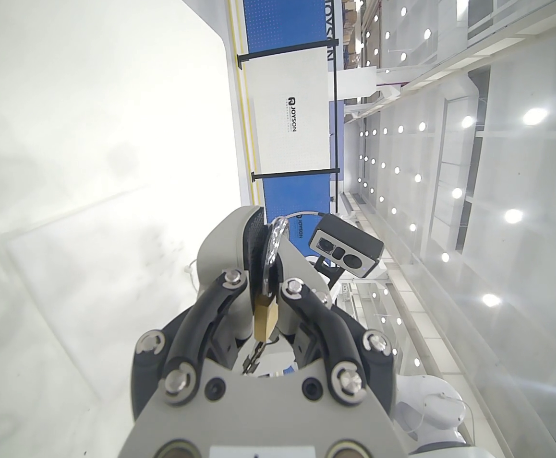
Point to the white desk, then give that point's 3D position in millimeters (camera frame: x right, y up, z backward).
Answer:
[90, 121], at (-187, 108, -214)

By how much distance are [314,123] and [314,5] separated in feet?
3.789

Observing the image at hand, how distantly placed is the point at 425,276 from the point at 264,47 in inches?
356.21

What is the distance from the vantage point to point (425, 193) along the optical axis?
27.280 ft

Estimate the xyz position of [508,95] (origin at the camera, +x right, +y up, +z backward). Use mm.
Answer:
(5904, 3425, -5521)

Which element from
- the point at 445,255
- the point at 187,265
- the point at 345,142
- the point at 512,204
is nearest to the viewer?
the point at 187,265

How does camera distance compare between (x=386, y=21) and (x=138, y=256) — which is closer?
(x=138, y=256)

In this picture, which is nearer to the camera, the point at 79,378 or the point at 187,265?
the point at 79,378

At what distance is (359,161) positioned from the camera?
10351 mm

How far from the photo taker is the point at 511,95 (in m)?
5.458

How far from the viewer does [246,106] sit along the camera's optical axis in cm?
276.1

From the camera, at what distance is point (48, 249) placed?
0.579 feet

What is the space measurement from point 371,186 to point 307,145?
884.6cm

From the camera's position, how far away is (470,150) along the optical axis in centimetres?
671.3

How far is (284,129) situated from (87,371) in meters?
2.928

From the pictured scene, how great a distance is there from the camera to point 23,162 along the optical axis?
0.512 feet

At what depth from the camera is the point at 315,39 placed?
2.377 m

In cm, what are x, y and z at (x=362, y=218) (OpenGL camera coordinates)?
(375.1, 46.9, -1034.6)
